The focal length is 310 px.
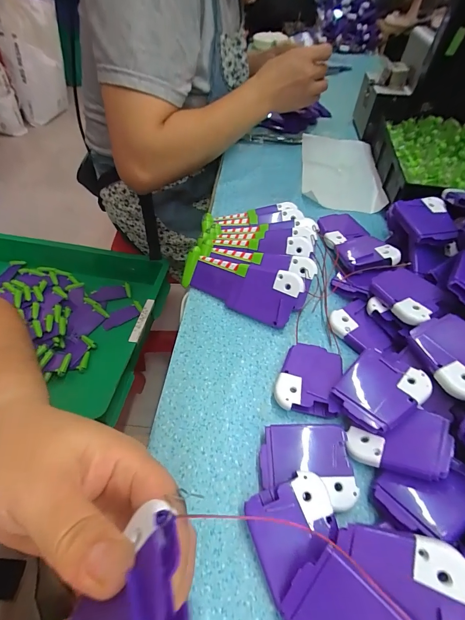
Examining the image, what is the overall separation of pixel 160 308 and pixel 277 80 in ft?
1.457

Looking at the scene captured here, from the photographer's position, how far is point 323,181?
47.7 centimetres

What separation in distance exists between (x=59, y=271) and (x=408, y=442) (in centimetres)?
77.8

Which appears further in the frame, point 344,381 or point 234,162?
point 234,162

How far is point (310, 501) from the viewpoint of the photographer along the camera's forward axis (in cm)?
18.7

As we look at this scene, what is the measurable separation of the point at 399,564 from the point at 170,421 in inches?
6.37

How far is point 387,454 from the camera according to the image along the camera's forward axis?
0.206 m

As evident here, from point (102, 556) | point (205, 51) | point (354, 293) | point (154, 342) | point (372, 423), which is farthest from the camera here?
point (154, 342)

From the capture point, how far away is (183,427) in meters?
0.235

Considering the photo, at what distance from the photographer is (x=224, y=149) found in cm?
50.0

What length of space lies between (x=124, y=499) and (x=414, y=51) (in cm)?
77.7

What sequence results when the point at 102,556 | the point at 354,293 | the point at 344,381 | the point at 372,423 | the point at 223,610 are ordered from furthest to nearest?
the point at 354,293 > the point at 344,381 > the point at 372,423 > the point at 223,610 > the point at 102,556

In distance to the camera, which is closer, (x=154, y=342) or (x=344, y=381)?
(x=344, y=381)

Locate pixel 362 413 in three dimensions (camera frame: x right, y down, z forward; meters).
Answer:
(0.093, 0.074, 0.218)

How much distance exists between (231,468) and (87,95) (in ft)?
2.027

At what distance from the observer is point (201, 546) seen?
0.619 ft

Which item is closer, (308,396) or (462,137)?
(308,396)

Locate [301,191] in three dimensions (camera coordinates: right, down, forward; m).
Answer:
(0.102, -0.177, 0.456)

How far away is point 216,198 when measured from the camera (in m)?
0.437

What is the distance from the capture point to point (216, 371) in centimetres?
26.6

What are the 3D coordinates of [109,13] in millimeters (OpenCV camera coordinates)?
(-152, -366, 378)

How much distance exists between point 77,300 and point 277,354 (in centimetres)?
56.1

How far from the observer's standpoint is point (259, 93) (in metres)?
0.458
